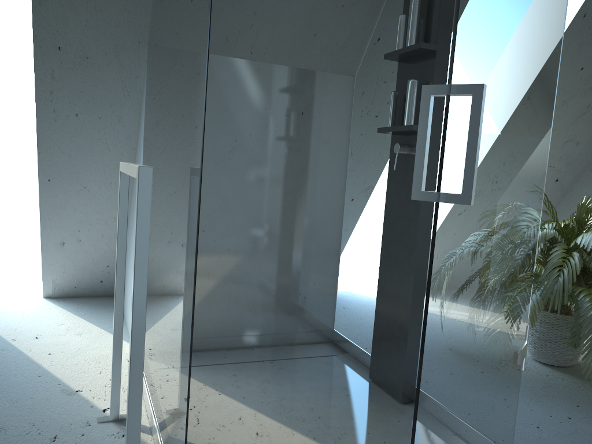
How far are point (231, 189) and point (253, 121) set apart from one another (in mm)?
338

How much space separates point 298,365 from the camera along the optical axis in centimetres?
235

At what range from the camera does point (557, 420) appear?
1.97m

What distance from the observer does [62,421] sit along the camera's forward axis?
1688mm

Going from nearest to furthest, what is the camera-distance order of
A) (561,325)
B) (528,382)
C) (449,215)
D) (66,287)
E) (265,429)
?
(449,215), (265,429), (528,382), (561,325), (66,287)

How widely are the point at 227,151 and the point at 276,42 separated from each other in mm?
542

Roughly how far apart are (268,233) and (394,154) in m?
0.75

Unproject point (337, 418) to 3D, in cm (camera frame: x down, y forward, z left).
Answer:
(71, 186, -15)

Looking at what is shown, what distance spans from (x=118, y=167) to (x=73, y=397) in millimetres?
1165

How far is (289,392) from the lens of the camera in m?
2.05

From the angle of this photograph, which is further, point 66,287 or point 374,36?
point 66,287

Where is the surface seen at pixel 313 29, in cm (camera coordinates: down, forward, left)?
(-88, 234, -8)

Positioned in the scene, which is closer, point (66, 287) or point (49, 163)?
point (49, 163)

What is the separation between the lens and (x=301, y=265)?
8.49 ft

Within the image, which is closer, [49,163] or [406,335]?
[406,335]

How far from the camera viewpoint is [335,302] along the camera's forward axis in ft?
8.81

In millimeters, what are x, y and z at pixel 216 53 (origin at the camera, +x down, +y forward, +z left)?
(-755, 2296, 356)

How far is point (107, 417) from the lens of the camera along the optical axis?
1.72 meters

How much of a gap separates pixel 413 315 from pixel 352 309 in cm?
57

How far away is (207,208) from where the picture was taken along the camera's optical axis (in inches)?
93.3

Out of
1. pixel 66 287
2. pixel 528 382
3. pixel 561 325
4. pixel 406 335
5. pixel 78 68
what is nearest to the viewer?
pixel 406 335

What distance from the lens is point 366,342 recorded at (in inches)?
94.1

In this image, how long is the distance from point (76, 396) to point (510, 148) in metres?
1.68
